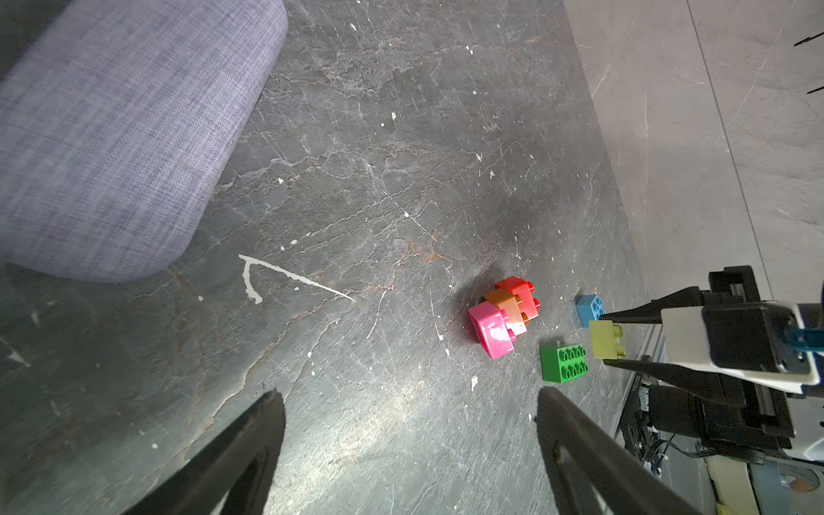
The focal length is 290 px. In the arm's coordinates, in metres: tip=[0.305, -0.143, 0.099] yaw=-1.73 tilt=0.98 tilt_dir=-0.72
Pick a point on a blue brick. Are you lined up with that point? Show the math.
Blue brick: pixel (590, 304)
Going straight down, the gripper lands at: (315, 383)
Gap right in the picture ≈ 0.357 m
Gap up in the picture ≈ 0.063 m
Picture right, in the arm's axes = (cos(yaw), sin(yaw)) = (cos(-1.73), sin(-1.73)) = (-0.159, -0.987)
Picture up, in the arm's axes = (-sin(yaw), cos(yaw)) = (0.987, -0.159)
Move = gap right × picture right + gap up × picture up = 0.357 × (-0.159, -0.987) + 0.063 × (0.987, -0.159) = (0.005, -0.362) m
Goal = tip + move = (0.305, -0.143) + (0.005, -0.362) = (0.310, -0.505) m
Distance to move = √(0.005² + (-0.362)²) = 0.362 m
Lined up (within 0.02 m)? 0.362 ≥ 0.02, so no
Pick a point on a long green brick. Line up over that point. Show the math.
Long green brick: pixel (564, 367)
Going straight down, the gripper lands at: (315, 383)
Gap right in the picture ≈ 0.262 m
Gap up in the picture ≈ -0.004 m
Picture right, in the arm's axes = (cos(yaw), sin(yaw)) = (cos(-1.73), sin(-1.73)) = (-0.159, -0.987)
Picture up, in the arm's axes = (-sin(yaw), cos(yaw)) = (0.987, -0.159)
Move = gap right × picture right + gap up × picture up = 0.262 × (-0.159, -0.987) + (-0.004) × (0.987, -0.159) = (-0.046, -0.258) m
Goal = tip + move = (0.305, -0.143) + (-0.046, -0.258) = (0.259, -0.401) m
Distance to move = √((-0.046)² + (-0.258)²) = 0.262 m
Lined up to begin with (within 0.02 m)? 0.262 ≥ 0.02, so no
